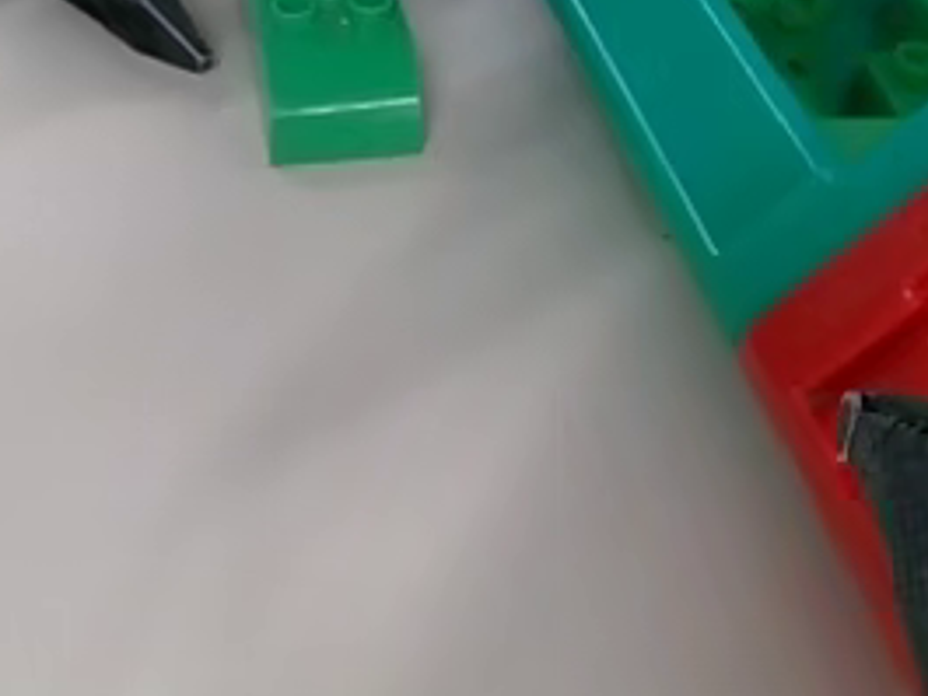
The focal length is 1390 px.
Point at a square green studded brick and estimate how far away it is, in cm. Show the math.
Location: (344, 96)
Edges: (264, 65), (413, 44)
Apparent size = sqrt((413 - 264)^2 + (65 - 44)^2) = 150 px
Physical size ≈ 3.1 cm
Depth = focal length * physical size / apparent size = 1390 * 3.1 / 150 = 28.7 cm
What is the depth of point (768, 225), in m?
0.217
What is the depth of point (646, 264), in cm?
26.0
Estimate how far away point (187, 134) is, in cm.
28.8
